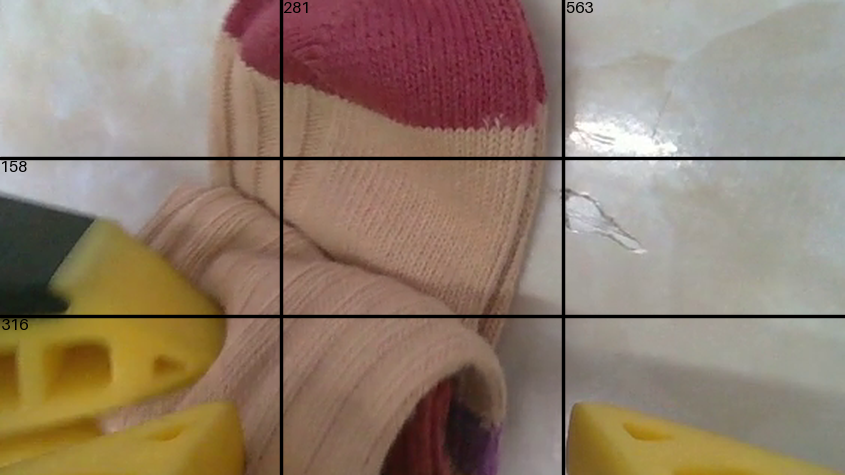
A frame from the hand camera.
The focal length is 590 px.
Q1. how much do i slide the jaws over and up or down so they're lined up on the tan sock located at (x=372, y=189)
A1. 6 mm to the left, 23 mm up.

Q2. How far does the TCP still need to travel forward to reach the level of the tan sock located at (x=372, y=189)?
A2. 43 mm.

